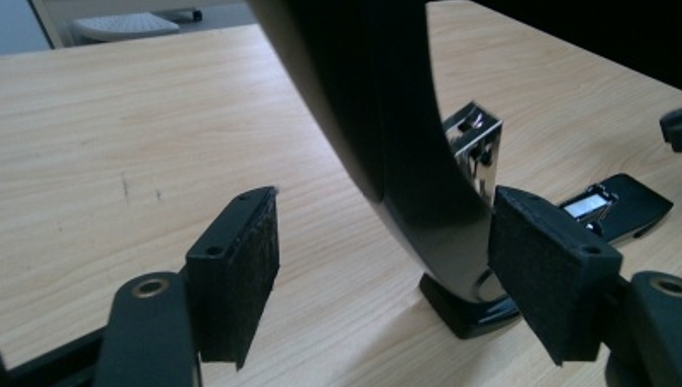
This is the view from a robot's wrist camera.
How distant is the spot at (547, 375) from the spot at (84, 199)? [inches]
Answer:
about 12.8 in
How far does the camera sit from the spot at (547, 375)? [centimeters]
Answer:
about 20.3 cm
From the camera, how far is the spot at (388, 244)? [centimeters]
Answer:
about 26.3 cm
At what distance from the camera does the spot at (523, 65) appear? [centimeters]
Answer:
about 50.3 cm
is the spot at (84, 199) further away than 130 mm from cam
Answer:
yes
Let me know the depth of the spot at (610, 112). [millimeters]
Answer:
about 428 mm
